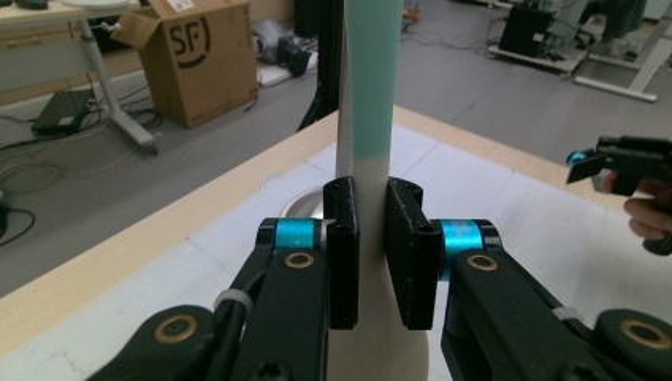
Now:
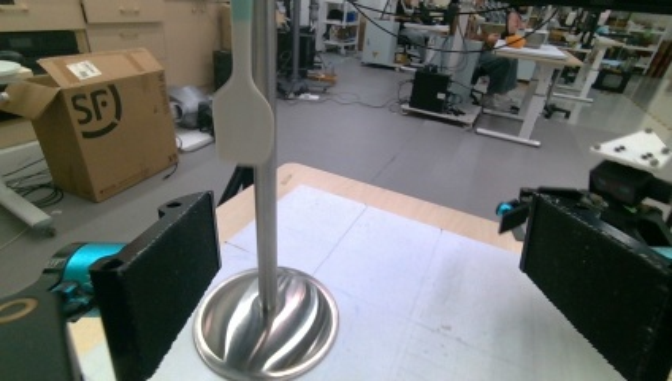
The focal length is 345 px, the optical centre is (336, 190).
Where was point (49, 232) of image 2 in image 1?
[153, 151]
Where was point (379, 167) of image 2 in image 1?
[456, 113]
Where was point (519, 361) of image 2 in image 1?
[571, 294]
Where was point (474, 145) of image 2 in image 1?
[570, 96]
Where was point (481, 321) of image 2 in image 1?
[539, 256]
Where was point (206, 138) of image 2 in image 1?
[284, 74]
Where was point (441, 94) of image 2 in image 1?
[539, 35]
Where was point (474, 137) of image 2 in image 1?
[571, 87]
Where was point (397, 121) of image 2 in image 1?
[481, 65]
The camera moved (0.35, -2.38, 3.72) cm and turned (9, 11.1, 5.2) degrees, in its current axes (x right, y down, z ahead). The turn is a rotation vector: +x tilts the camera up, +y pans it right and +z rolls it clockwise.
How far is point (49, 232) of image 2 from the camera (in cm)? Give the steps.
Same point in image 1: (153, 151)
Lens distortion: small
With the camera's turn undone = (153, 151) rotated by (-9, -11.1, -5.2) degrees = (56, 226)
Parallax in x = 56 − 49 = 7 px, too small to triangulate
Depth ≈ 136.8 cm
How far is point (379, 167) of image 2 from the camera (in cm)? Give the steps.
Same point in image 1: (456, 113)
Lens distortion: small
With the camera's turn undone = (456, 113) rotated by (-9, -11.1, -5.2) degrees = (379, 164)
Parallax in y = 164 − 167 = -3 px, too small to triangulate
Depth ≈ 223.3 cm
